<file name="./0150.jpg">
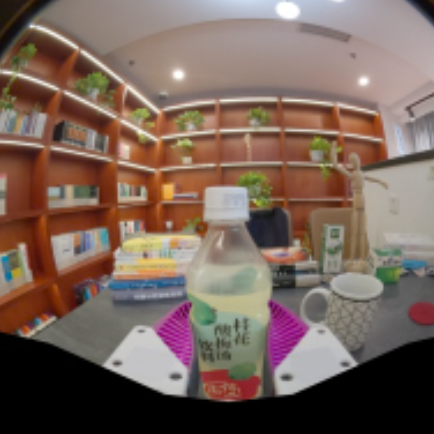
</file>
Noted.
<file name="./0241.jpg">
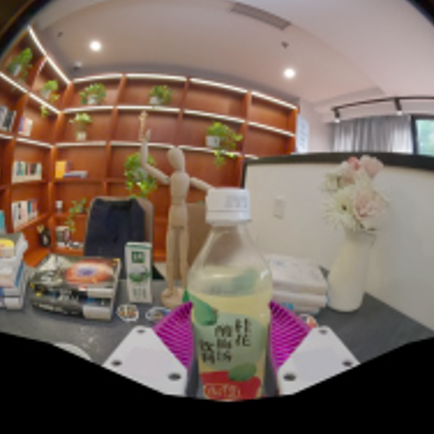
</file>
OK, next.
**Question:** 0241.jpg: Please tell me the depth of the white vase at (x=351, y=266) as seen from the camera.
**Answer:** 0.38 meters

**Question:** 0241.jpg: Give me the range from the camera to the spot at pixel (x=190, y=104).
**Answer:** 2.23 meters

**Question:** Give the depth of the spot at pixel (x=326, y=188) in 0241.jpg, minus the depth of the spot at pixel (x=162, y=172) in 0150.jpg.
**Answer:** -2.28 meters

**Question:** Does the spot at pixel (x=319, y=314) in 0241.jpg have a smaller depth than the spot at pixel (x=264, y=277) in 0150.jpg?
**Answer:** no

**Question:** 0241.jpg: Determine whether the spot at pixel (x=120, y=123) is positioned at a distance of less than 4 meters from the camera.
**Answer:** yes

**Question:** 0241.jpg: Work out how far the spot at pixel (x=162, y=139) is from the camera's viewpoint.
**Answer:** 2.23 meters

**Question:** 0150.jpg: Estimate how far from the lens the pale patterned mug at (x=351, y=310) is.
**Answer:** 0.18 meters

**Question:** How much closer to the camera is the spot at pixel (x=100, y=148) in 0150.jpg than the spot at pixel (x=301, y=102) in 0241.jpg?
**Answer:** 0.78 meters

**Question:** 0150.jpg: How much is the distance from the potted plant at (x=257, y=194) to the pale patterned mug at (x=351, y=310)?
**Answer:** 2.17 meters

